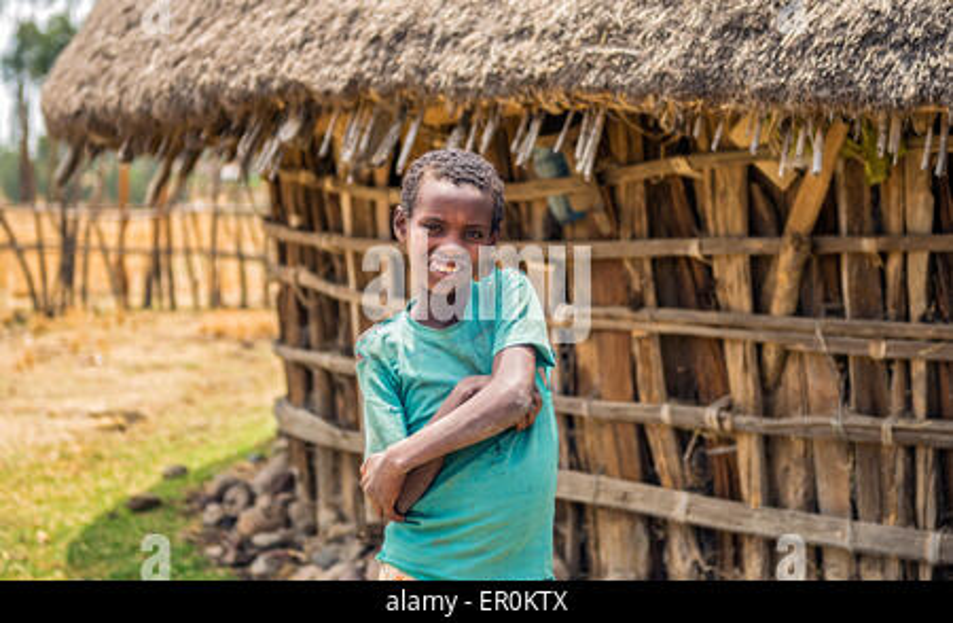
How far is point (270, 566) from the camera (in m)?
5.74
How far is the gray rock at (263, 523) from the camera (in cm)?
619.9
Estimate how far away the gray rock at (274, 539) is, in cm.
603.9
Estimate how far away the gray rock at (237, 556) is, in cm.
591.8
